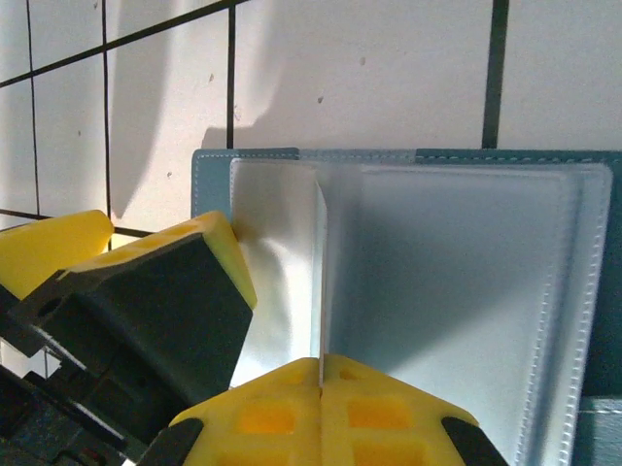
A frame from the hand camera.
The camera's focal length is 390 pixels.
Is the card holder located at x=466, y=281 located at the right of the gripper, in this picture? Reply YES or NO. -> YES
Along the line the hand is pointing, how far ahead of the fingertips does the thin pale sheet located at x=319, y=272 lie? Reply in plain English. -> 0.047 metres in the pointing direction.
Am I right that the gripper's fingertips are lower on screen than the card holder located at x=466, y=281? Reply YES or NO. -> YES.
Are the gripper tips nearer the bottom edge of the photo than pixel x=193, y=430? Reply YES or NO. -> NO.
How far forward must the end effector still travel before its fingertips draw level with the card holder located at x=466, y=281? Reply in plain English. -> 0.021 metres in the pointing direction.
